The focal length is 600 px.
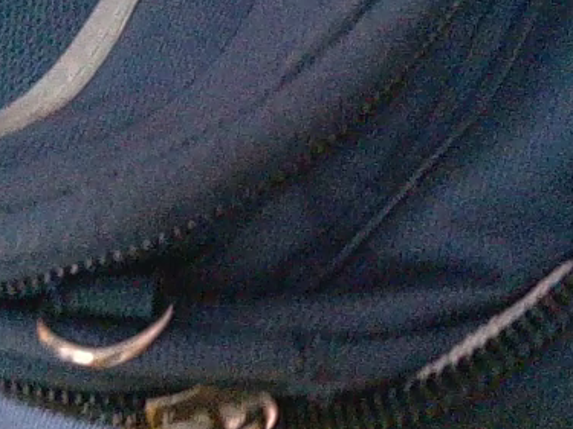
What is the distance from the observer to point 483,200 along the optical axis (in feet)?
0.249

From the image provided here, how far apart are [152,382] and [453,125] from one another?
0.167 feet

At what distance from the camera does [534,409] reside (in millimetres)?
73

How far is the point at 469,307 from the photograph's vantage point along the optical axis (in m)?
0.075

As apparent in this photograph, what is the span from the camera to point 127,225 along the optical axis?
76 mm

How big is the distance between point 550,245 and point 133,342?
0.175 feet

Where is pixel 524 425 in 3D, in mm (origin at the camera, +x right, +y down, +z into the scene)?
(29, 26, 73)

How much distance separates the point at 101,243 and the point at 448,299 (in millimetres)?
44

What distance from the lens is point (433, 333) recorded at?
0.246 feet

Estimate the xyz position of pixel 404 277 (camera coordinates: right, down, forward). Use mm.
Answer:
(15, 8, 77)

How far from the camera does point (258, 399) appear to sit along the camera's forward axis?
0.076 m

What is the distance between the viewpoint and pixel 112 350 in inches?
2.89

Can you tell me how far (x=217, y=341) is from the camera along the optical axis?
0.248 feet
